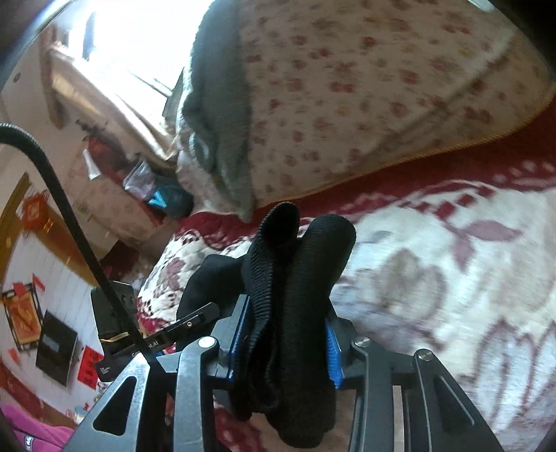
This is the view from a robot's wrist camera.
Input: What depth would a depth sensor at the camera report for the spot at (x=357, y=94) (m)? Round it. Tell me briefly.
Output: Approximately 0.28 metres.
Input: What's the camera's distance to the spot at (x=120, y=274) (m)? Round it. Tell me briefly.
Output: It's roughly 1.28 metres from the lens.
Input: Out of the spot at (x=387, y=111) and the spot at (x=328, y=231), which is closer in? Tell me briefly.
Output: Going with the spot at (x=328, y=231).
Input: Depth of the spot at (x=411, y=330) from the viewer (m)? Round it. Tell me briefly.
Output: Somewhere near 0.13 metres.
Input: Compare the depth of the spot at (x=427, y=263) and the spot at (x=257, y=172). Which is farther? Tell me briefly.
Output: It's the spot at (x=257, y=172).
